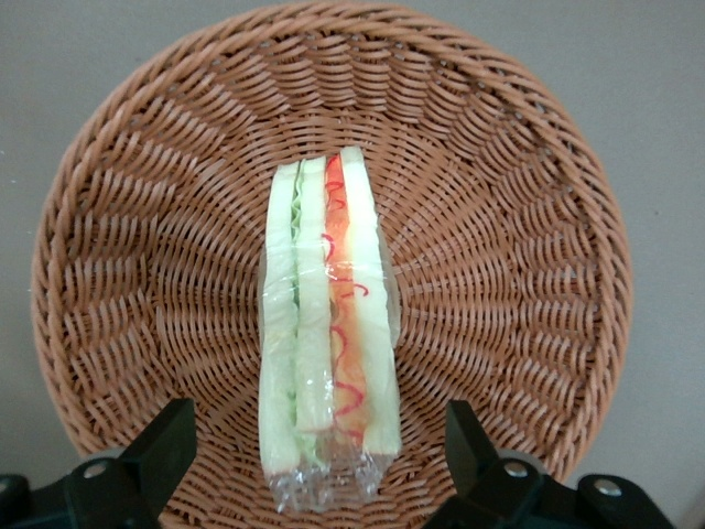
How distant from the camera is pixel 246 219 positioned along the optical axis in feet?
0.810

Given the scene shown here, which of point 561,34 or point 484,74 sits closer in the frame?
point 484,74

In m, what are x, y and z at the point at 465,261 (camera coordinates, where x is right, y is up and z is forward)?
(0.063, 0.005, 0.247)

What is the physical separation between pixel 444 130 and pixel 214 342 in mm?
179

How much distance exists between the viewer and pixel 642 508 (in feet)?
0.295

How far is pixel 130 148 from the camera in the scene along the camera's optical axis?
0.207m

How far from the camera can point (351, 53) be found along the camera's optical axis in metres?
0.204

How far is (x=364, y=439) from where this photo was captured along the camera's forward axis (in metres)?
0.141

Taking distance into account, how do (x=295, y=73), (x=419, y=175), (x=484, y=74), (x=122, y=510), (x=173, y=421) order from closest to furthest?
(x=122, y=510), (x=173, y=421), (x=484, y=74), (x=295, y=73), (x=419, y=175)

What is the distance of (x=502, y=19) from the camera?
24.6cm

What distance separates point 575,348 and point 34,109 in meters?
0.331

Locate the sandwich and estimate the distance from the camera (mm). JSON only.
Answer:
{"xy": [326, 332], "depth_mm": 150}

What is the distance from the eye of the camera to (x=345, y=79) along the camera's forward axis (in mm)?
220

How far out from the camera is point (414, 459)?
26.2 centimetres

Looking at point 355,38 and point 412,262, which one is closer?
point 355,38

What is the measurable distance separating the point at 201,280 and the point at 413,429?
0.511 feet

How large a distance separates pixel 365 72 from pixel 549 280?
14.7 cm

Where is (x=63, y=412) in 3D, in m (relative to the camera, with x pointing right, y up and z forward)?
(-0.149, -0.072, 0.216)
